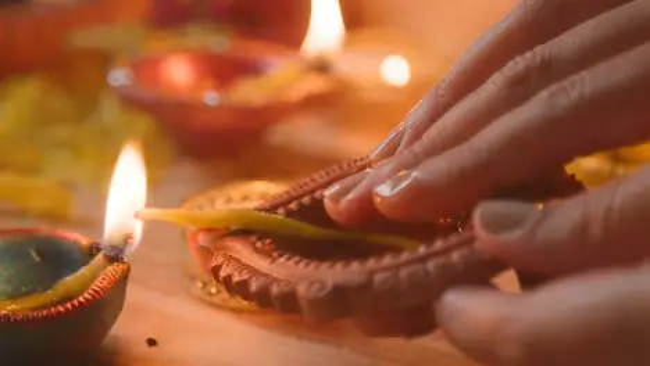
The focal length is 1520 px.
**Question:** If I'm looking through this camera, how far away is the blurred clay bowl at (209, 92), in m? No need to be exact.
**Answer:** About 0.53m.

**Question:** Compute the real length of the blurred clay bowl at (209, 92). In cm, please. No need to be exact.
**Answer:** About 8cm.

